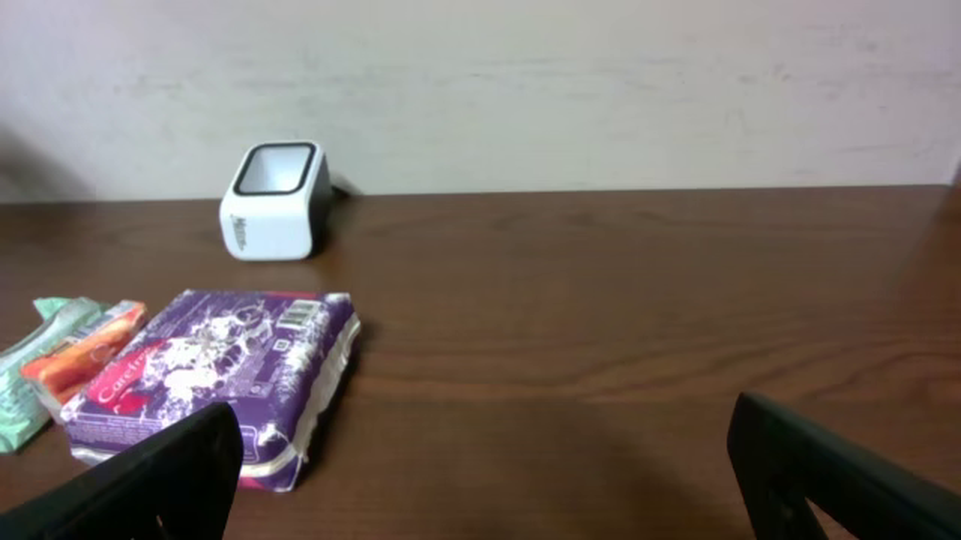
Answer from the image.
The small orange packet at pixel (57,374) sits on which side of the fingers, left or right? left
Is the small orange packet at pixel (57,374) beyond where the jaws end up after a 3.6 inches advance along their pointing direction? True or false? True.
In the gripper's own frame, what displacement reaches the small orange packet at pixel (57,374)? Left: 9.8 inches / down: 4.1 inches / forward: 6.3 inches.
